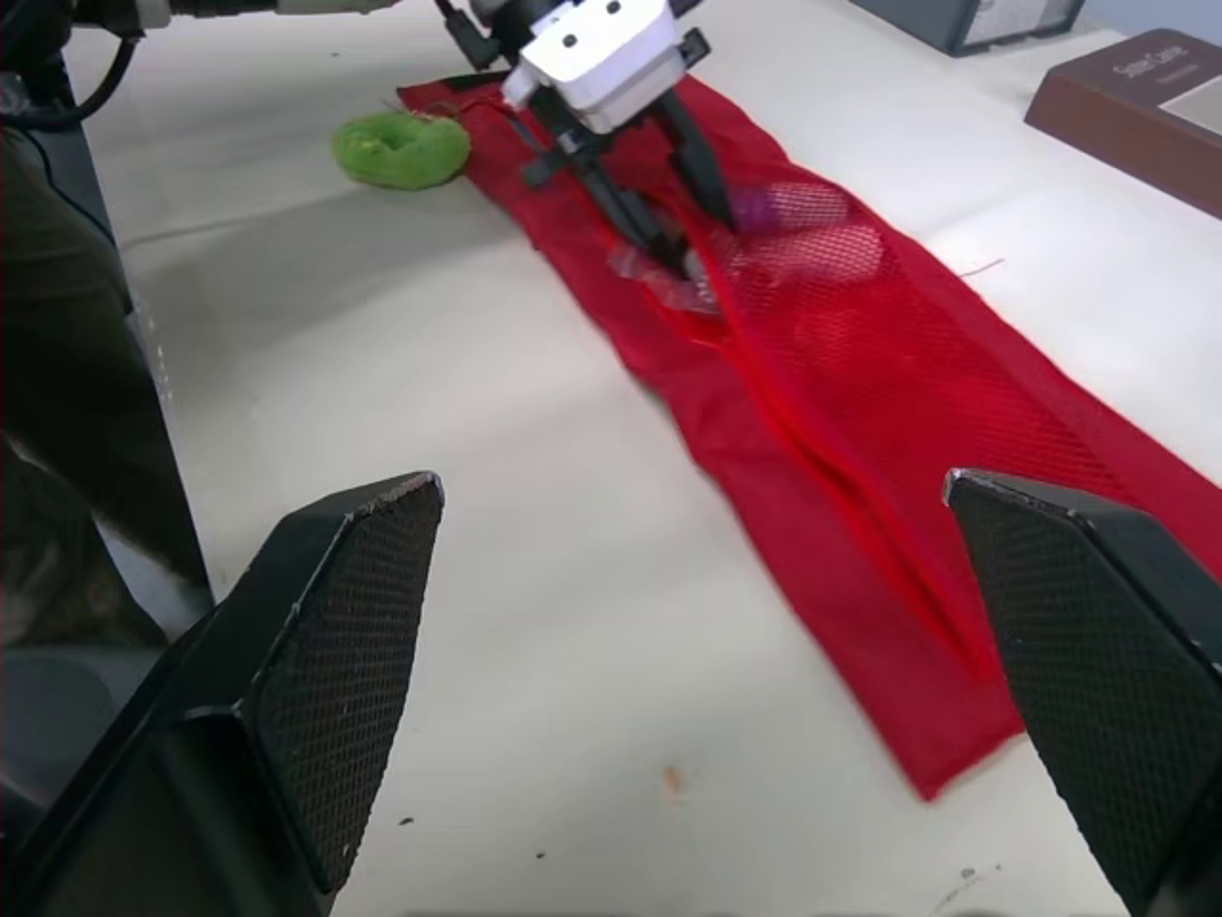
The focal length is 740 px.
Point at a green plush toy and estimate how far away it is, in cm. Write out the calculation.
Location: (409, 151)
Endpoints: (332, 144), (467, 156)
Size in pixels = sqrt((467 - 332)^2 + (156 - 144)^2) = 136 px
Actual size: about 7.2 cm
Distance from the camera = focal length * actual size / size in pixels = 740 * 7.2 / 136 = 39.2 cm
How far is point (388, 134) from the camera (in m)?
0.398
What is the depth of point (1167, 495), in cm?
28.5
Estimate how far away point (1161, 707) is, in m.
0.062
